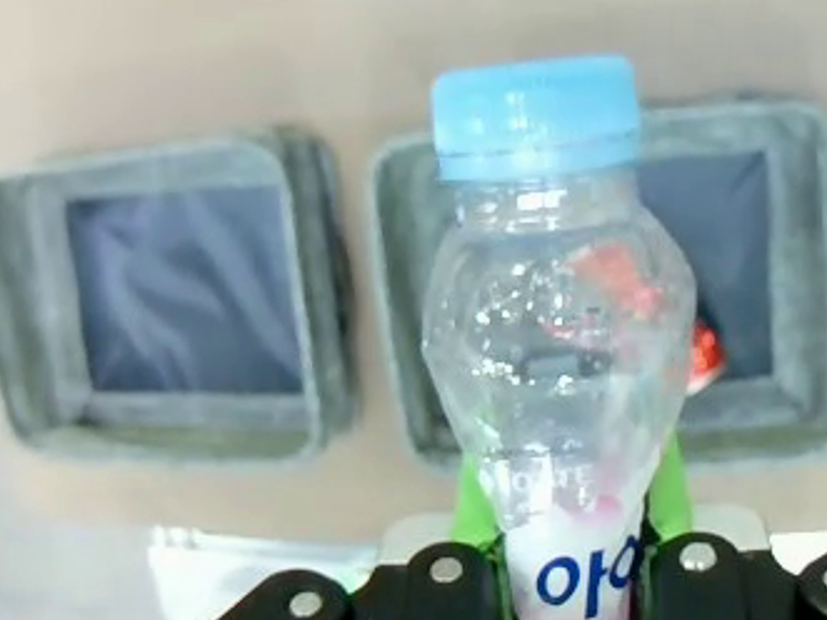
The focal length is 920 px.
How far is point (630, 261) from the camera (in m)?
0.11
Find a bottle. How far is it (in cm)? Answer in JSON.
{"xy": [558, 326], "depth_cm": 11.2}
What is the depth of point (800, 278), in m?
0.58
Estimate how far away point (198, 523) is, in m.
0.70
